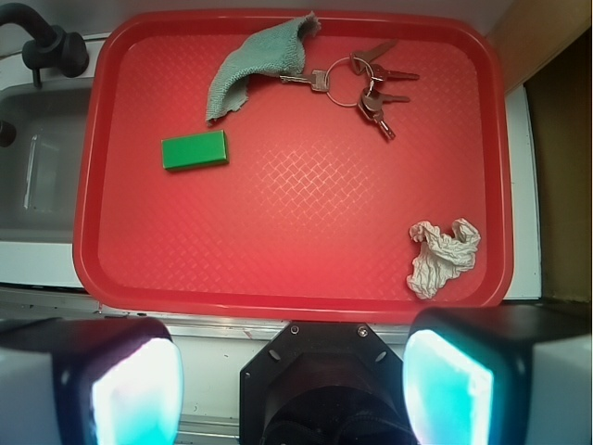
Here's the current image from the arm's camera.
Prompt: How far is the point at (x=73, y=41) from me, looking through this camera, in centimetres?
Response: It's roughly 29.3 centimetres from the lens.

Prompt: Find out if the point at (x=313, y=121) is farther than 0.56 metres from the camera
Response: No.

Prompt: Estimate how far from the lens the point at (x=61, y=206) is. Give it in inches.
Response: 11.7 inches, roughly.

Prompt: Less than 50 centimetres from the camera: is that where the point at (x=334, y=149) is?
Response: Yes.

